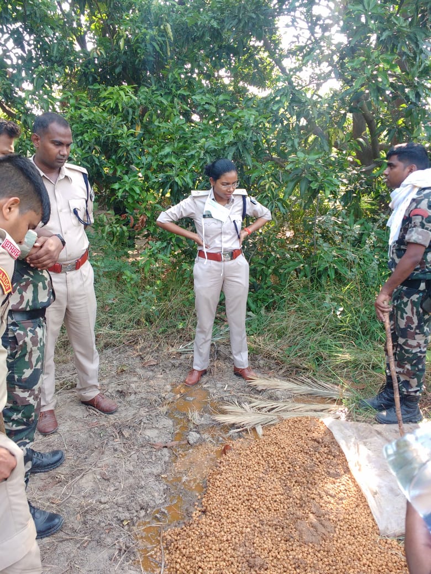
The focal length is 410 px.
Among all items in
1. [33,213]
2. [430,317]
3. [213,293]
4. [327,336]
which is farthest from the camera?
[327,336]

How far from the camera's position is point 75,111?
4.15 metres

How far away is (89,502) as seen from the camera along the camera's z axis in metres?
2.19

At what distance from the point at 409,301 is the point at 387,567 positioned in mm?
1448

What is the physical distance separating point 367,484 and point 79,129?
3976mm

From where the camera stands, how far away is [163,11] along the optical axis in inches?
171

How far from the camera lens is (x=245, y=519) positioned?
2078 millimetres

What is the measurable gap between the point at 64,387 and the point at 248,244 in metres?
2.26

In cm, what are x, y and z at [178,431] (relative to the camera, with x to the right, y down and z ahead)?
(-25, 99, 280)

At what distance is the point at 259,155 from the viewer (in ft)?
13.1

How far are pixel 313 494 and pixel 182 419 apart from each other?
3.49ft

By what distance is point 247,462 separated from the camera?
8.05 feet

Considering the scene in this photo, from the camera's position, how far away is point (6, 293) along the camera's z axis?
1.17 meters

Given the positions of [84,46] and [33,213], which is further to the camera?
[84,46]

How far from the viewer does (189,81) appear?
4484 millimetres

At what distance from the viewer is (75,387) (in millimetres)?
3311

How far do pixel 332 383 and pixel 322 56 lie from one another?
2.90 meters

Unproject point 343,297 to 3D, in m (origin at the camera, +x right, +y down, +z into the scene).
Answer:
(1.23, 0.10, 3.92)

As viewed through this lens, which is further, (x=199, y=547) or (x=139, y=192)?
(x=139, y=192)

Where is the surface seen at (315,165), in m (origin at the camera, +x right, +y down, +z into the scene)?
(0.85, -1.04, 3.52)

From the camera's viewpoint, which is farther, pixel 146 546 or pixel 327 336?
pixel 327 336

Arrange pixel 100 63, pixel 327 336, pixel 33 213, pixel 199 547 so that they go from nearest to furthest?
pixel 33 213, pixel 199 547, pixel 327 336, pixel 100 63

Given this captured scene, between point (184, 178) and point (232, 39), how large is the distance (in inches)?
73.4
